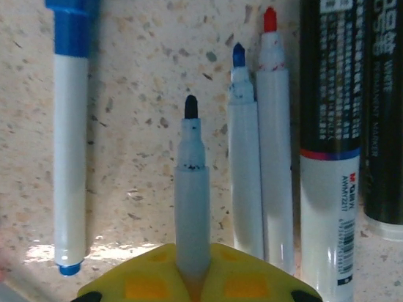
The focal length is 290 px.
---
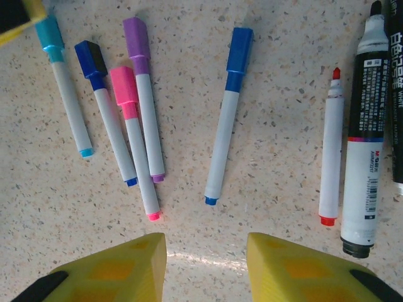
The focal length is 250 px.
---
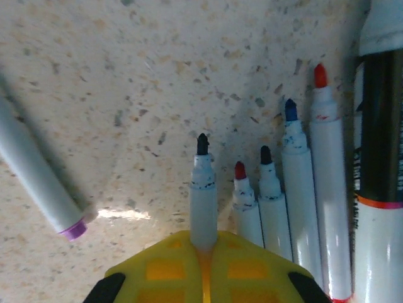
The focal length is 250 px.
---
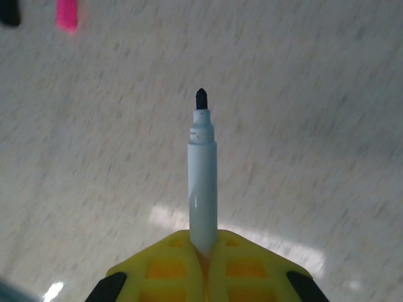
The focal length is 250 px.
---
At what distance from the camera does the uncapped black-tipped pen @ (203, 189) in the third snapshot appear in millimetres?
76

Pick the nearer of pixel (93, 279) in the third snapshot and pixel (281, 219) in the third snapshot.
pixel (281, 219) in the third snapshot

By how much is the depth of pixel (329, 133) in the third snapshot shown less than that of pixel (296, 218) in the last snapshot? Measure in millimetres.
86

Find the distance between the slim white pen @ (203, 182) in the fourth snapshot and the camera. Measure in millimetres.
75

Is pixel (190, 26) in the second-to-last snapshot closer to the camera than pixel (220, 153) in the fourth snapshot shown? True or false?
true

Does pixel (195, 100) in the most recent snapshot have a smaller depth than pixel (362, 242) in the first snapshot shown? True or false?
false

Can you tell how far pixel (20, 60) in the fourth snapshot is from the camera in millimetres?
245

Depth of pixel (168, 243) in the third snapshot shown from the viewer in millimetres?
80

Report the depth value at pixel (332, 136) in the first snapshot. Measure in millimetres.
77

